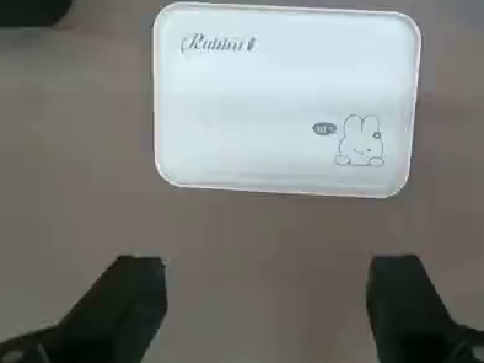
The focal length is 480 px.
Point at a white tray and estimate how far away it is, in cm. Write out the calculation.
Position in the image: (279, 99)
Edge pixels: (154, 94), (414, 106)
Size in pixels = sqrt((414 - 154)^2 + (106 - 94)^2) = 260 px
Actual size: about 30.8 cm
Distance = focal length * actual size / size in pixels = 480 * 30.8 / 260 = 56.9 cm
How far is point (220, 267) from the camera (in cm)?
61.0
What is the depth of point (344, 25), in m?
0.54
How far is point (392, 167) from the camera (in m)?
0.57
